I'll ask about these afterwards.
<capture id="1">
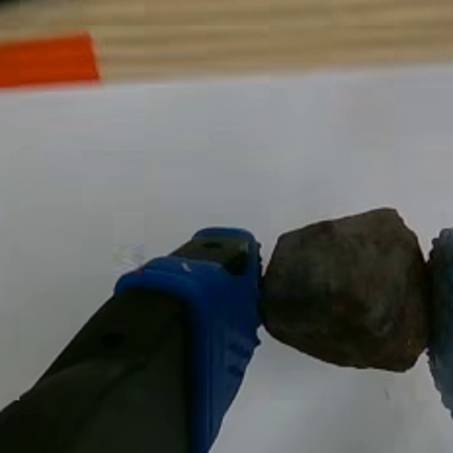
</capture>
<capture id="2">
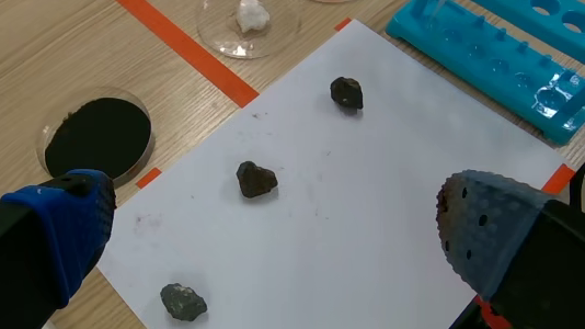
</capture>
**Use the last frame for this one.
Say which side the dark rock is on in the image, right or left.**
Left.

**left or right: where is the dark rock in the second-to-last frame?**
Right.

